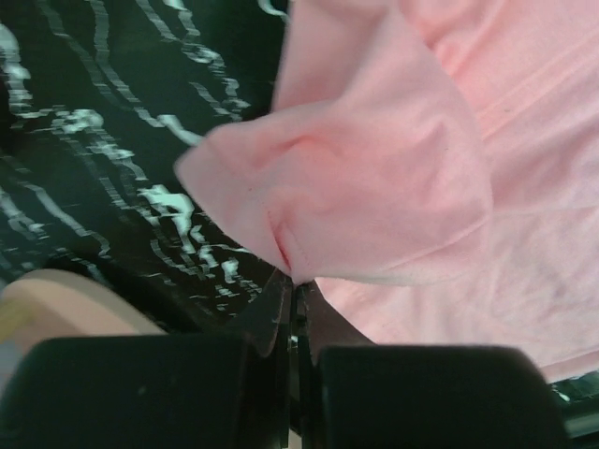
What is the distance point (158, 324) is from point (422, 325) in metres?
0.231

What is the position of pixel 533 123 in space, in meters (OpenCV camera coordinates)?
(0.110, -0.050, 0.170)

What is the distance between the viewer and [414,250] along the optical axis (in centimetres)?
13.7

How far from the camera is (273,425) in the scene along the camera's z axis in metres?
0.064

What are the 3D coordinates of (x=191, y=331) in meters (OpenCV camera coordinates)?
(-0.098, 0.093, 0.325)

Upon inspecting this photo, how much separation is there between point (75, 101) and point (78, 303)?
0.163 metres

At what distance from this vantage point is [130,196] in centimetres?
26.5

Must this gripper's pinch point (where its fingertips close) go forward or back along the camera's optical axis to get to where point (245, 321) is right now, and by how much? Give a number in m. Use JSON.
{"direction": "back", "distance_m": 0.062}

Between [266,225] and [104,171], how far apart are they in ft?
0.589

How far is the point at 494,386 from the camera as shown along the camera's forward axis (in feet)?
0.102

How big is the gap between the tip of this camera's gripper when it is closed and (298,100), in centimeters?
9.5

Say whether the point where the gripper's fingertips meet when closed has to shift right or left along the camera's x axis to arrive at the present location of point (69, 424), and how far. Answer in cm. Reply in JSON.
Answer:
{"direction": "left", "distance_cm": 1.7}

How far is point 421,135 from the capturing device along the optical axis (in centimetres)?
14.8

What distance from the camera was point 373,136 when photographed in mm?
150

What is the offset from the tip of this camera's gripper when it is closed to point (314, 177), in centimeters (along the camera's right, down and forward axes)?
(0.8, -4.0, 0.2)

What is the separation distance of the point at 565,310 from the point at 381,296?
0.108 m

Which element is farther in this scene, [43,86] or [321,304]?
[43,86]

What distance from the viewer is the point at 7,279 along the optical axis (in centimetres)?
36.5

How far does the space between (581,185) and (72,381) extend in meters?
0.219

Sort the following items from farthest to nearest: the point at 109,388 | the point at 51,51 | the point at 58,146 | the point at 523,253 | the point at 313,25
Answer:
1. the point at 58,146
2. the point at 51,51
3. the point at 523,253
4. the point at 313,25
5. the point at 109,388

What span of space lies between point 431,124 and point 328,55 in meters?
0.065

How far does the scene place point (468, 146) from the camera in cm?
14.7

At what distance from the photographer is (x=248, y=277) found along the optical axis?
273 millimetres

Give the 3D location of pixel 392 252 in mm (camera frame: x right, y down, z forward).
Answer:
(34, 9, 136)

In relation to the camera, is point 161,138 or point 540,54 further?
point 161,138

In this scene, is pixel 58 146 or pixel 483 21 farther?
pixel 58 146

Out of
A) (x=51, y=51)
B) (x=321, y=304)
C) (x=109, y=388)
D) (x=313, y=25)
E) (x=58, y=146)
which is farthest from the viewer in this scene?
(x=58, y=146)
